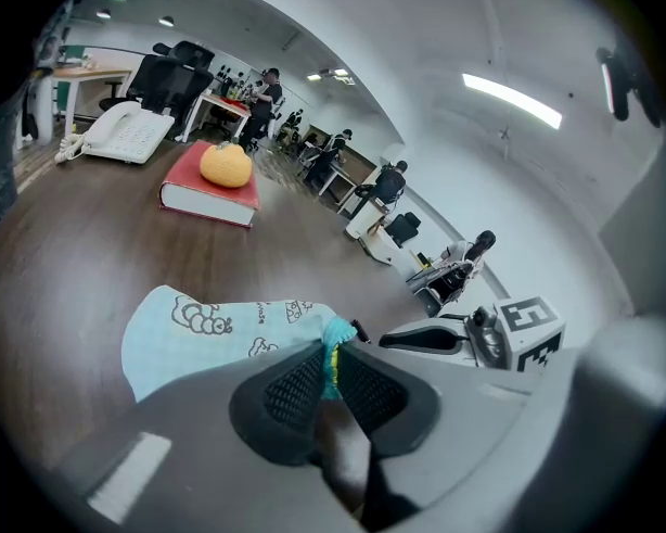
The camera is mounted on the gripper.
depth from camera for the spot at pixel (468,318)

16.7 cm

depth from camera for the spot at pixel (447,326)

17.5 cm

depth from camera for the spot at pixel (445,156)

238.5 cm

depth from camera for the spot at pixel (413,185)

281.1 cm

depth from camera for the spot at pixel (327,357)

10.4 cm

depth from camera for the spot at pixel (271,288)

25.3 cm

